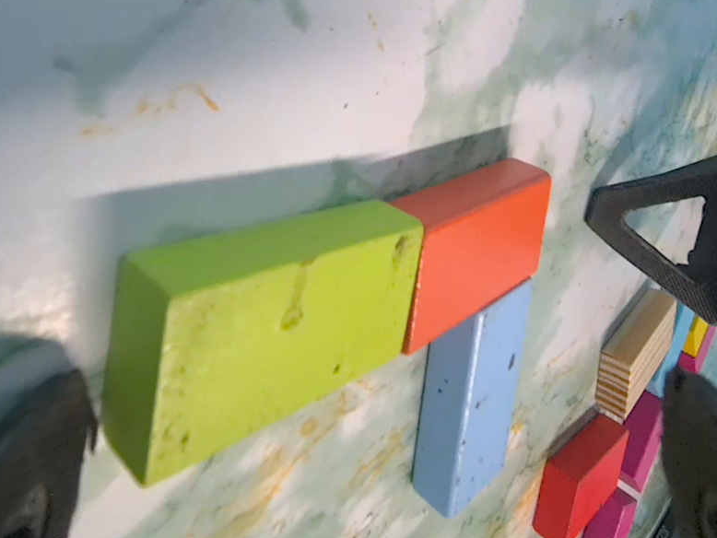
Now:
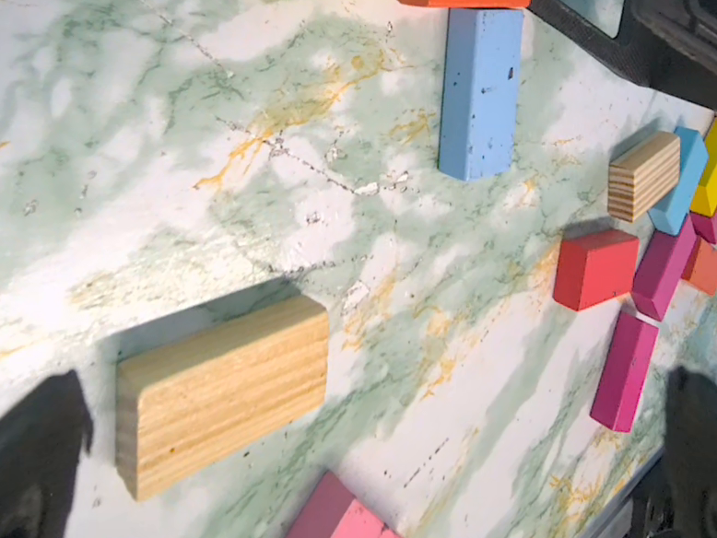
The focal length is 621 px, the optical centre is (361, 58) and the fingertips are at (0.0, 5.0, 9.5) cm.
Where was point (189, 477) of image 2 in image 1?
out of view
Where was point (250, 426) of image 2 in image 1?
out of view
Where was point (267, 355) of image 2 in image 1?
out of view
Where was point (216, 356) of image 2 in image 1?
out of view
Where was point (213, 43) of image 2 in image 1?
out of view
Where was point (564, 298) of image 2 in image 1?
[545, 525]
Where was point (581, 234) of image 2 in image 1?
[567, 440]
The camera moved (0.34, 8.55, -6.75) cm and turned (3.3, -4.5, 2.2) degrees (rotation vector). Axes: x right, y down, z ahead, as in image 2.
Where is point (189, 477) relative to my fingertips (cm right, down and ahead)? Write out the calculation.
Match in image 1: out of view, so can't triangulate
Depth ≈ 18.1 cm
Right of the camera ≈ -5.0 cm
Down from the camera ≈ 11.5 cm
Offset = (right, down, depth) − fingertips = (-5.0, 11.5, 18.1) − (0.0, 5.0, 9.5) = (-5.0, 6.5, 8.6) cm
Between the fingers? no
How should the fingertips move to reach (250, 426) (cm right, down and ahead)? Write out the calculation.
Match in image 1: out of view, so can't triangulate
Depth ≈ 17.6 cm
Right of the camera ≈ -3.2 cm
Down from the camera ≈ 9.8 cm
Offset = (right, down, depth) − fingertips = (-3.2, 9.8, 17.6) − (0.0, 5.0, 9.5) = (-3.2, 4.8, 8.1) cm
Between the fingers? no
